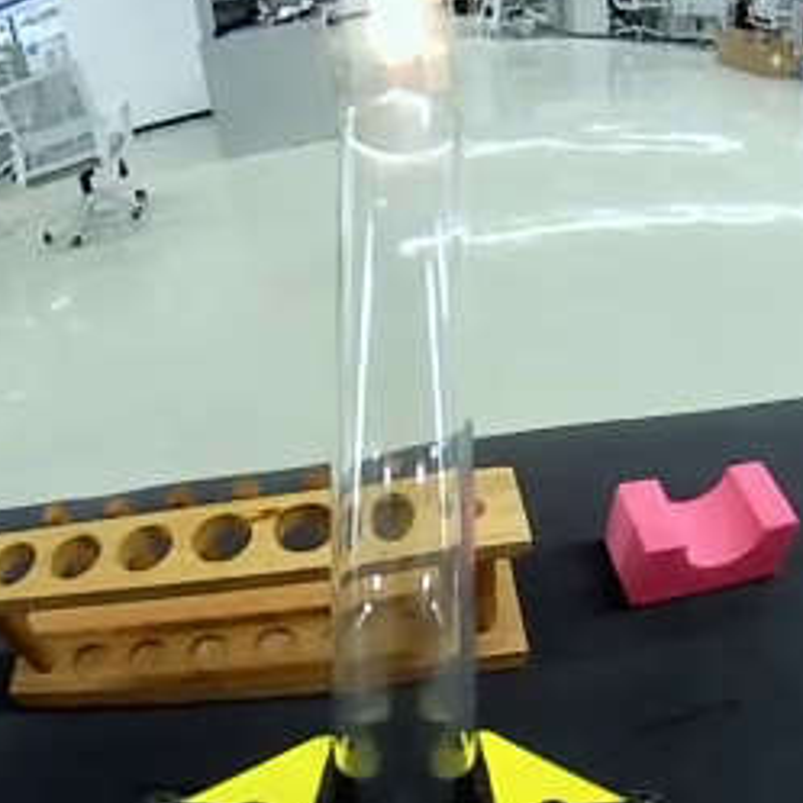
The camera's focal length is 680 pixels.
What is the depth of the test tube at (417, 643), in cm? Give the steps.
Physical size ≈ 2.0 cm
Edge pixels: (333, 643), (472, 643)
Size in pixels = 472 − 333 = 139 px
Distance from the camera = focal length × physical size / size in pixels = 680 × 2.0 / 139 = 9.8 cm
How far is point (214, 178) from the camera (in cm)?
320.6
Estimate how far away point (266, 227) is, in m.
2.67
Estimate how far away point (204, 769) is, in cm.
25.4
